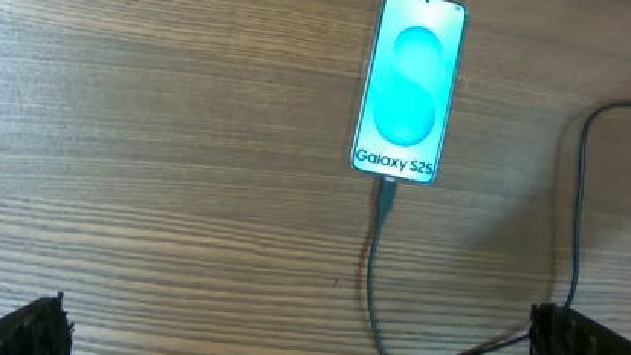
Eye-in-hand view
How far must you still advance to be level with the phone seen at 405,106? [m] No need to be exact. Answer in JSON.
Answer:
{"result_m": 0.30}
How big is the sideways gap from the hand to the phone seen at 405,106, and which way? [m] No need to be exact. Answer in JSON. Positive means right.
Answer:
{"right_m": 0.08}
